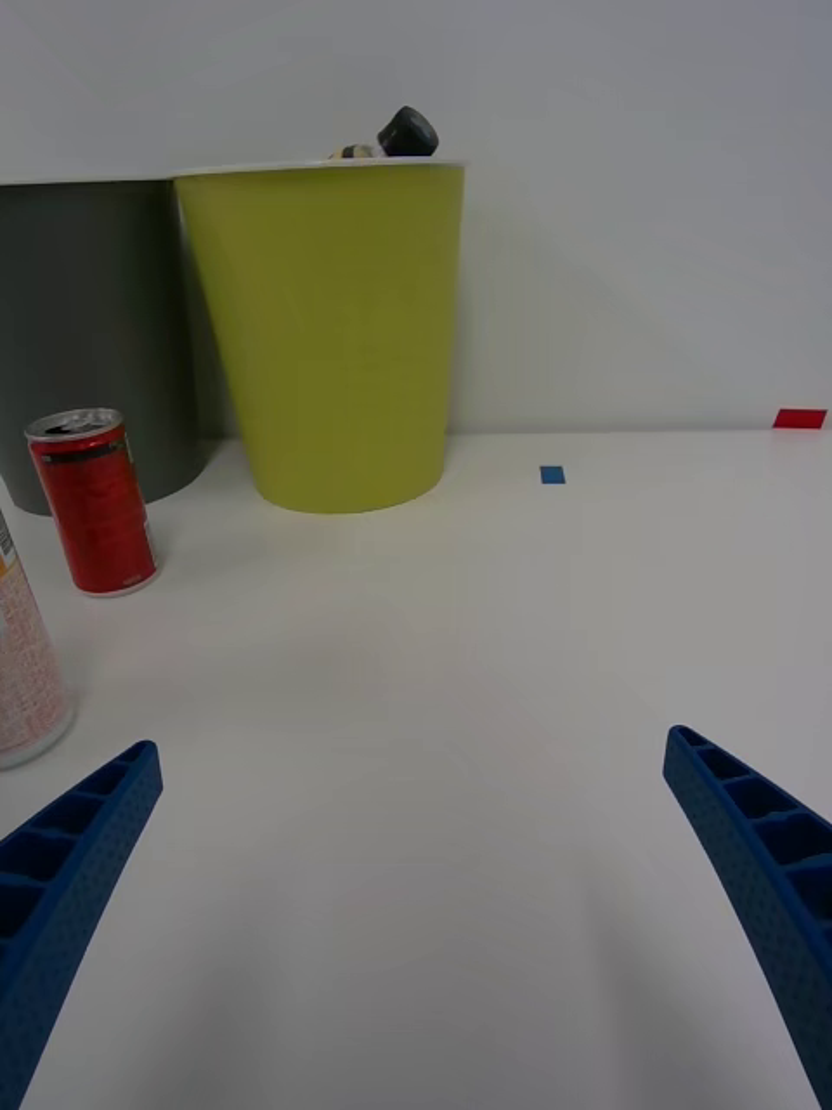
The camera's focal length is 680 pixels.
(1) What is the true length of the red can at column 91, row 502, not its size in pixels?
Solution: Best guess, 4.4 inches.
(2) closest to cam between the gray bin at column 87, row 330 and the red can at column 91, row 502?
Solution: I'd say the red can.
